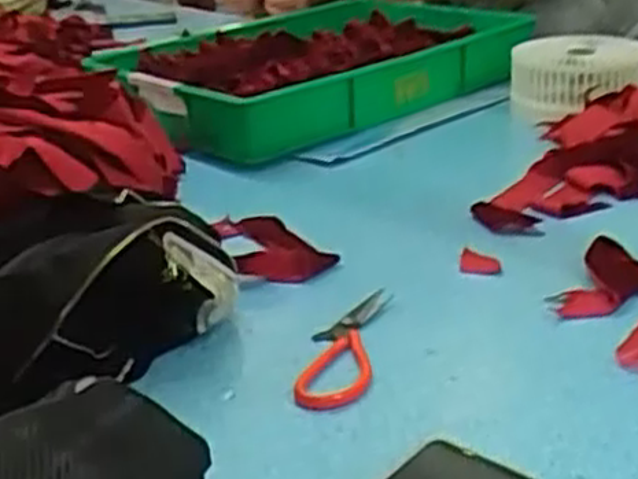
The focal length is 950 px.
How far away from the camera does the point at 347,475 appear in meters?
0.557

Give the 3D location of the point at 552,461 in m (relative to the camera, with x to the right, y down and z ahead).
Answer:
(0.136, 0.129, 0.562)

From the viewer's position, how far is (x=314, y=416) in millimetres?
621

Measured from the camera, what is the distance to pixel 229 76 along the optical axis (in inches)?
47.24

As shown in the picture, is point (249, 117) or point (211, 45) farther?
point (211, 45)

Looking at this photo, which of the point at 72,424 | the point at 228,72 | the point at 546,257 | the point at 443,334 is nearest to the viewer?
the point at 72,424

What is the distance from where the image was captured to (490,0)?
4.382 ft

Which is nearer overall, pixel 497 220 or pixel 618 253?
pixel 618 253

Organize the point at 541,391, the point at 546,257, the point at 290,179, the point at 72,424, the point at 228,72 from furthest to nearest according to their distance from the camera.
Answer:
the point at 228,72 → the point at 290,179 → the point at 546,257 → the point at 541,391 → the point at 72,424

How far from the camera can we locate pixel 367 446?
1.907 ft

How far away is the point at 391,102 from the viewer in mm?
1141

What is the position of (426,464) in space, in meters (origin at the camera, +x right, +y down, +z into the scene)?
(0.060, 0.127, 0.543)

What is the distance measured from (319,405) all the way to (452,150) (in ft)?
1.655

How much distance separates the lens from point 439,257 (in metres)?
0.809

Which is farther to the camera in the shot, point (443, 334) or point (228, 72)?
point (228, 72)

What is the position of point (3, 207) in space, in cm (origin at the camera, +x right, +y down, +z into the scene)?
(-25.4, -2.5, 76.2)

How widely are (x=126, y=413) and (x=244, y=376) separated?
0.164m

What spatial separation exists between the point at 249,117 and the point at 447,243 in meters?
0.326

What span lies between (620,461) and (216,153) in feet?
2.207

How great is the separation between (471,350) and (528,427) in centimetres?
10.6

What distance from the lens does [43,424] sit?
0.500 meters

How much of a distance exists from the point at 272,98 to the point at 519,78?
0.297 meters

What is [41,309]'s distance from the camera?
61.1cm
